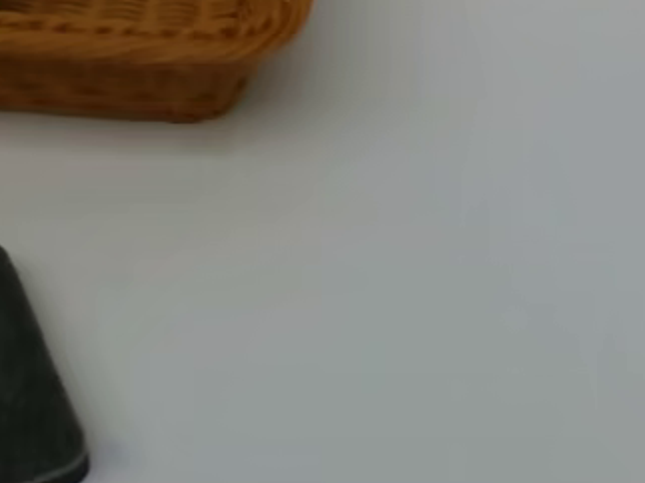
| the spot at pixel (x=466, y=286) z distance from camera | 0.492 metres |
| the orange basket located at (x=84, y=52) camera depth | 0.474 metres |
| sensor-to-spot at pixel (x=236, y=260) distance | 0.496 metres |
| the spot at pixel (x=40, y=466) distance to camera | 0.402 metres |
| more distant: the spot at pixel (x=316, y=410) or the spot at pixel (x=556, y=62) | the spot at pixel (x=556, y=62) |
